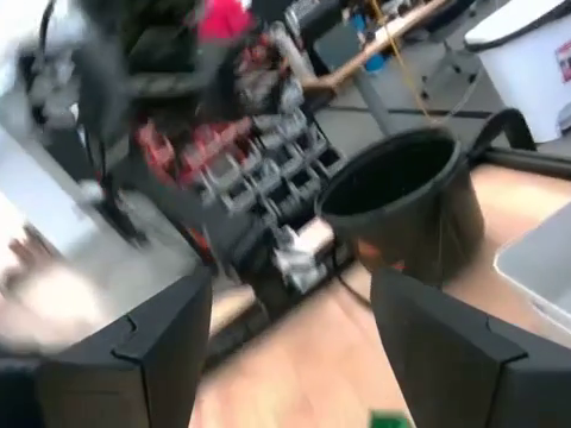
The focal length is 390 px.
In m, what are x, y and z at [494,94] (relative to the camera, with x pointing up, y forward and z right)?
(0.767, 2.562, 1.330)

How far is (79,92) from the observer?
264mm

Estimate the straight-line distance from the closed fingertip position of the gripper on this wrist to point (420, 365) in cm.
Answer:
4.0

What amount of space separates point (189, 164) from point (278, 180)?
0.513 meters

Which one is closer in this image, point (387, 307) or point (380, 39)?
point (387, 307)

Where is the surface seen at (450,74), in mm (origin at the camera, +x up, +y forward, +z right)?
(1135, 3221, 1328)

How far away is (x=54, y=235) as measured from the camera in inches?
154.41

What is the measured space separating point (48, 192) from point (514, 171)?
4389mm

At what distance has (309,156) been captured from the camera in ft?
7.246

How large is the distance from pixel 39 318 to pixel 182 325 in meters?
4.760

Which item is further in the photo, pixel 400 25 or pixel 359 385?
pixel 400 25

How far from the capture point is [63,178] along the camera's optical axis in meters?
3.890

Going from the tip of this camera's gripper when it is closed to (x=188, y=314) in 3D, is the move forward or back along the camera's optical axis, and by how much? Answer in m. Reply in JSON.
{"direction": "back", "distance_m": 0.031}

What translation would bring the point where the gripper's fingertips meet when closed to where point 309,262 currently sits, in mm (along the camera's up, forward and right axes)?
(-55, 490, 35)

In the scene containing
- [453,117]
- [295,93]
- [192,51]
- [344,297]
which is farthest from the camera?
[453,117]

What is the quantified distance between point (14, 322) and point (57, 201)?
138.7 cm

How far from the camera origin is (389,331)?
96 millimetres

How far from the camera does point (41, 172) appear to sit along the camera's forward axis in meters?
3.837

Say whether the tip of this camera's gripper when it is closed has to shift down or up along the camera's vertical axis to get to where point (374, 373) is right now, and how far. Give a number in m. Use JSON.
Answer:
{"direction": "down", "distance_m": 0.151}

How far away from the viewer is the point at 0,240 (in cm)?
376.0

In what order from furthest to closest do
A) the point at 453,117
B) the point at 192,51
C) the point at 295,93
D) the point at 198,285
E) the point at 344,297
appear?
the point at 453,117 → the point at 295,93 → the point at 344,297 → the point at 192,51 → the point at 198,285

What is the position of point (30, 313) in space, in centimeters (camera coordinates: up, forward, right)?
(-107.4, 388.9, -276.0)

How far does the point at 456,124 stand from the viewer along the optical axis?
256.7 centimetres

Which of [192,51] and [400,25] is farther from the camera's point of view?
[400,25]

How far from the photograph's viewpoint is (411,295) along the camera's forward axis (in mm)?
87

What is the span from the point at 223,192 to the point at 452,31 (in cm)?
218.9

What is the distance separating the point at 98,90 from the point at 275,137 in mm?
1957
